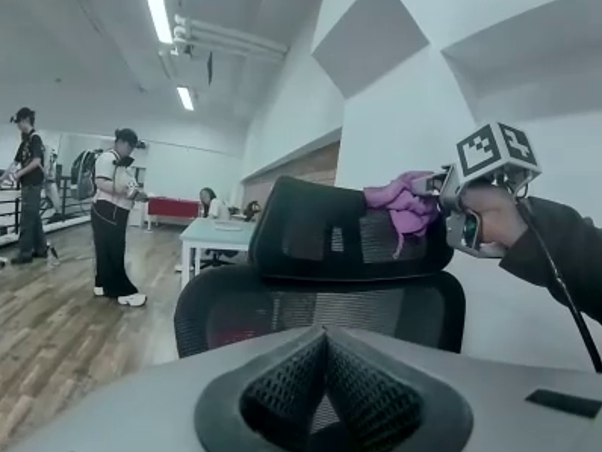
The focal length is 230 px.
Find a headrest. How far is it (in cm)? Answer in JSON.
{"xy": [316, 233], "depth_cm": 34.1}
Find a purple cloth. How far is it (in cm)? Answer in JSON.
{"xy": [410, 213], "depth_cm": 37.8}
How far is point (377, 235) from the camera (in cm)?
39.0
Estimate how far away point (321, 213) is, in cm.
35.0
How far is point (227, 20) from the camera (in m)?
2.092
